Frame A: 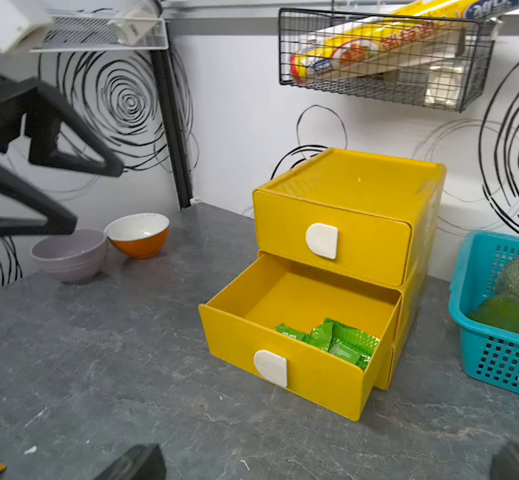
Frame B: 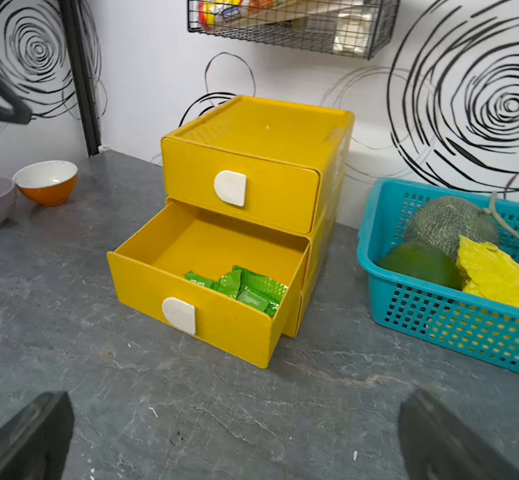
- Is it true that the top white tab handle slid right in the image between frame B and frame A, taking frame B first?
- Yes
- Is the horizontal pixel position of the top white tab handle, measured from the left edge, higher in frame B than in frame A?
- No
